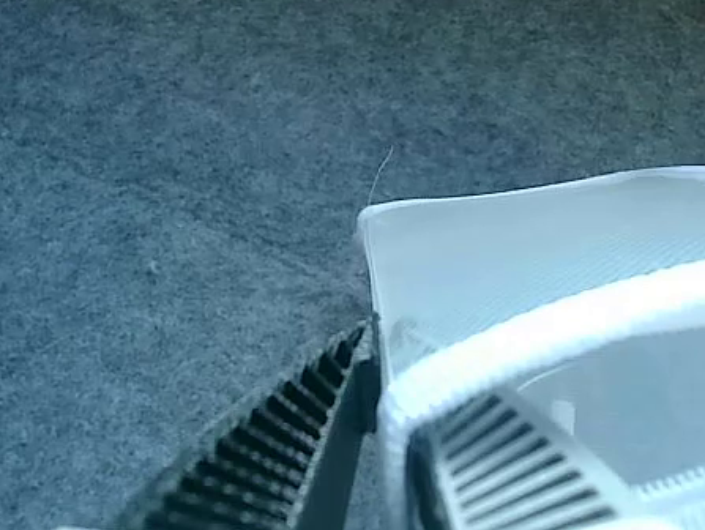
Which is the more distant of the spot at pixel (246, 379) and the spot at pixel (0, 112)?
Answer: the spot at pixel (0, 112)
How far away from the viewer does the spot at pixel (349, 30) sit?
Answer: 37.9 cm
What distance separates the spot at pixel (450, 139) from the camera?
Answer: 35.3 cm
